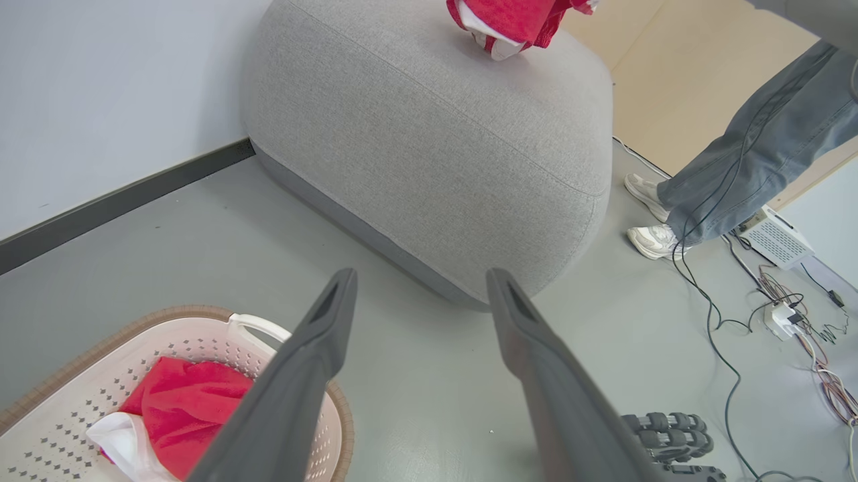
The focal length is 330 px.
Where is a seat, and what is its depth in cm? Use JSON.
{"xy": [429, 133], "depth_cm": 40.0}
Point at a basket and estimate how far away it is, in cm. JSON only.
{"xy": [109, 368], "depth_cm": 25.4}
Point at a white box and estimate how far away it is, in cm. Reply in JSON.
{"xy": [778, 237], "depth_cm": 152.7}
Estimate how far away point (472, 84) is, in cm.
40.3
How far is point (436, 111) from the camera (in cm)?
39.3
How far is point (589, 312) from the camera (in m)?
0.762
